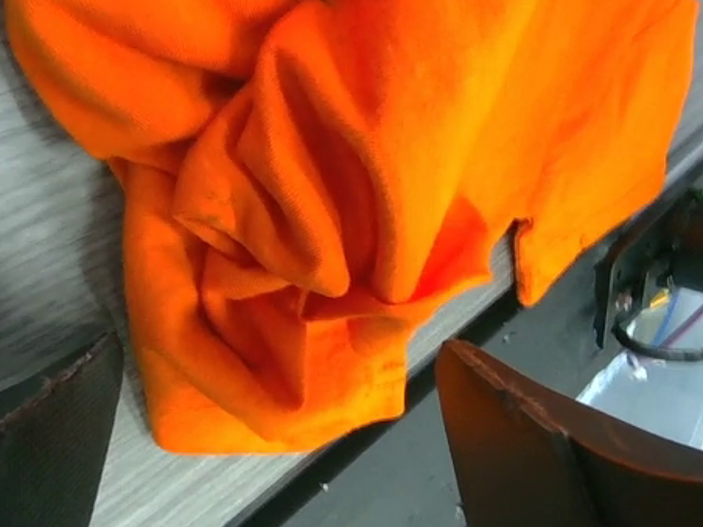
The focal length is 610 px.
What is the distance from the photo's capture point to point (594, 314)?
1.261 ft

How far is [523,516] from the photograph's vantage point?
100 mm

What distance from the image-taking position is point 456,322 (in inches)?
10.51

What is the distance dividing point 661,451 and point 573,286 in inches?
10.93

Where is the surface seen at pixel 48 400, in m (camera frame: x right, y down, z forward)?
(-0.052, 0.024, 0.100)

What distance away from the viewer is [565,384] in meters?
0.380

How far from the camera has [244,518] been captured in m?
0.204

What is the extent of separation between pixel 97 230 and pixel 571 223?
23.5cm

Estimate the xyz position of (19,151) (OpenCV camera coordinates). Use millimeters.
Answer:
(-67, -23, 118)

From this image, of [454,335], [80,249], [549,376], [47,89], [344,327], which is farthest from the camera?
[549,376]

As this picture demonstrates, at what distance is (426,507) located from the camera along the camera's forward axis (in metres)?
0.291

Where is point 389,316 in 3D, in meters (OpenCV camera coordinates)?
(0.009, 0.013, 0.148)

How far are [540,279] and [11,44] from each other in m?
0.248

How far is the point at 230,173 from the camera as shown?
4.92 inches

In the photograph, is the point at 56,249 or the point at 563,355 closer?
the point at 56,249

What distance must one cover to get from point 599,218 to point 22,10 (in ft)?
0.982

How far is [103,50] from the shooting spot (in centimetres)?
10.7

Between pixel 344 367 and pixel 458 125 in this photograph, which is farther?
pixel 344 367

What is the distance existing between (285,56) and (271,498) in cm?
15.5

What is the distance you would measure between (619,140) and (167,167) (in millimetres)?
236

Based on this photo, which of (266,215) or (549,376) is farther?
(549,376)

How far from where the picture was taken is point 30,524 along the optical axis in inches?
3.58

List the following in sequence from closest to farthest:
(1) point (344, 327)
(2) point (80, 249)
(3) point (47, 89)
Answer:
1. (3) point (47, 89)
2. (2) point (80, 249)
3. (1) point (344, 327)
